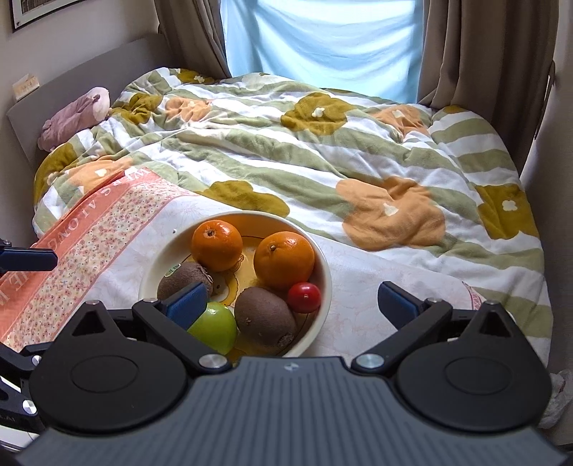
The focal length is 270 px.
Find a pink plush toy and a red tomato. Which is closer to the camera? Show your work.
Pink plush toy: pixel (90, 109), depth ≈ 84.9 cm
Red tomato: pixel (303, 298), depth ≈ 23.0 cm
Depths: 23.0 < 84.9
Closer to the camera: red tomato
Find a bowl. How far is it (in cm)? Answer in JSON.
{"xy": [253, 225], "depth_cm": 32.1}
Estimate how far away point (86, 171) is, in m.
0.762
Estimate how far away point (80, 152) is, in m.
0.821
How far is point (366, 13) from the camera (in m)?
0.989
